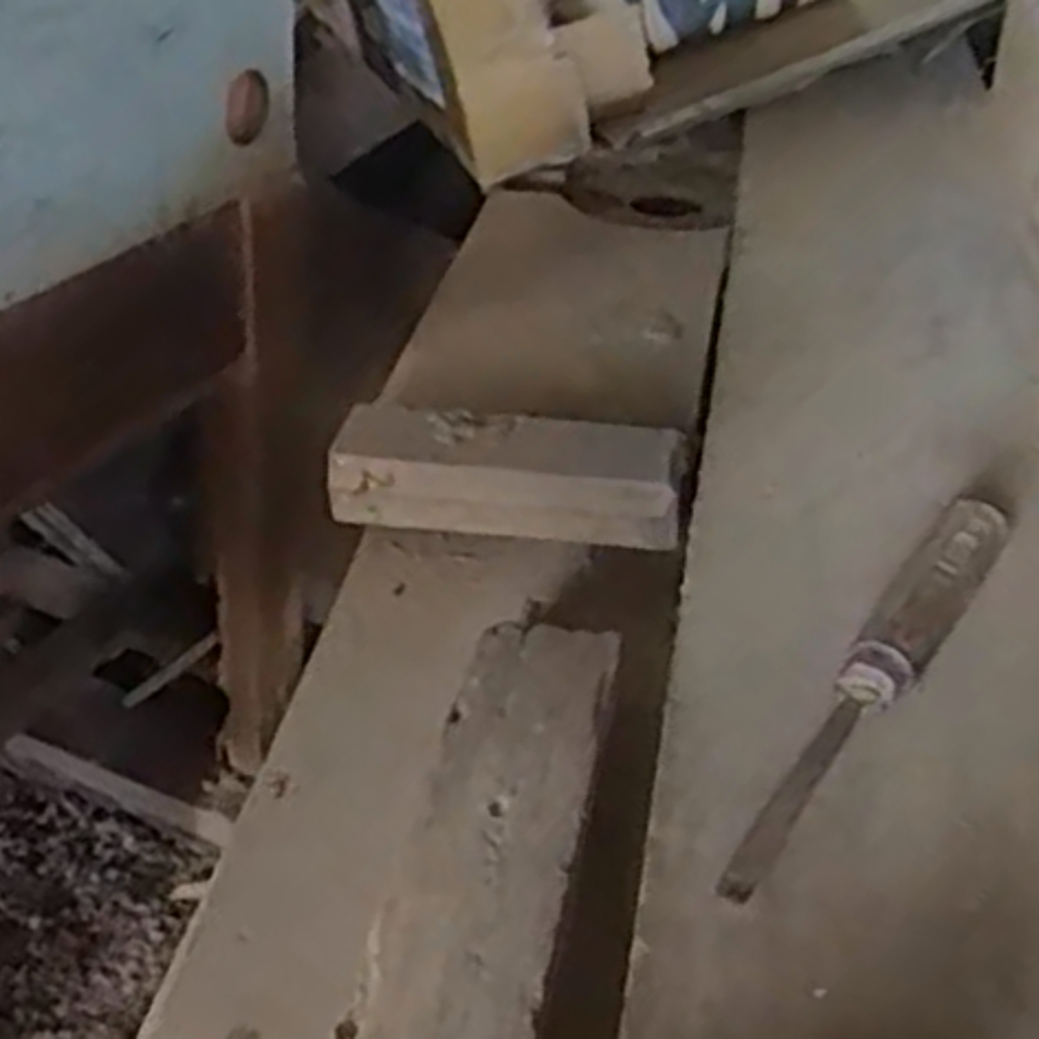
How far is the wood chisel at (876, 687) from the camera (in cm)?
46.9
